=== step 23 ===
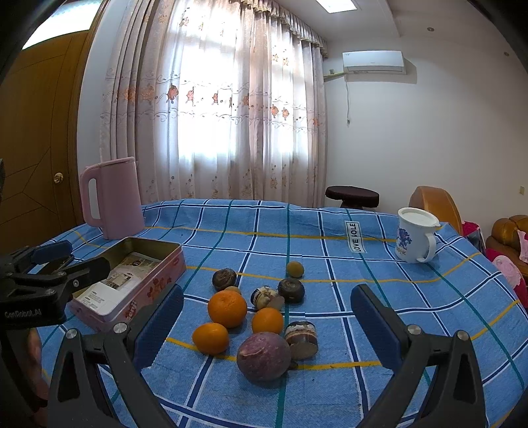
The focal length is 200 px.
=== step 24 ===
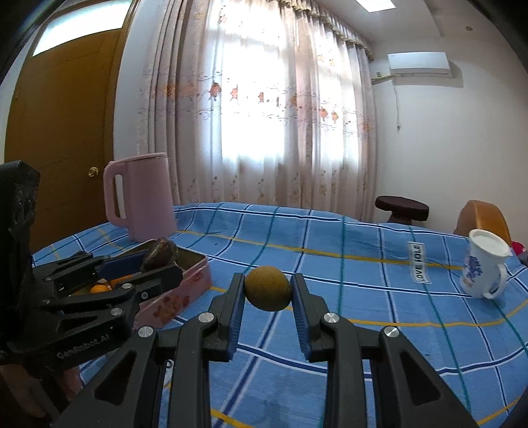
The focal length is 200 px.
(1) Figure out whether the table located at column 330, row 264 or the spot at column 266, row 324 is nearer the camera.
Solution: The spot at column 266, row 324
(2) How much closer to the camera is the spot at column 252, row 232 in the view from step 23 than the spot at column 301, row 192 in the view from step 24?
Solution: 105.5 cm
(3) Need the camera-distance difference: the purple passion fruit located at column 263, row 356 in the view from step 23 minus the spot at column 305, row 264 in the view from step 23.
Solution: -21.8 cm
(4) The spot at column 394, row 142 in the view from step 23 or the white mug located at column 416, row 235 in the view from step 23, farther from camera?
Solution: The spot at column 394, row 142 in the view from step 23
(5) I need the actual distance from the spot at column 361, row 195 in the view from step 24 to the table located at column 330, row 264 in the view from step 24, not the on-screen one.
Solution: 204.5 cm
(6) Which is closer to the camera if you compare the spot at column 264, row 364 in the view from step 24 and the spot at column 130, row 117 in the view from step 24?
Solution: The spot at column 264, row 364 in the view from step 24
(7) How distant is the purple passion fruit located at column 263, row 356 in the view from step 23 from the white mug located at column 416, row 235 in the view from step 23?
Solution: 35.8 cm
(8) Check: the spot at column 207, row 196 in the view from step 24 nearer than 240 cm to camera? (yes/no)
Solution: Yes
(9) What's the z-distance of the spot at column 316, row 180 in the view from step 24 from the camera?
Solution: 163.6 cm
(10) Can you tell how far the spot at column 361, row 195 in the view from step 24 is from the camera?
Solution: 209.0 cm
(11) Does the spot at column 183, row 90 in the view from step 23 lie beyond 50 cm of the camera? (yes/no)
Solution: Yes
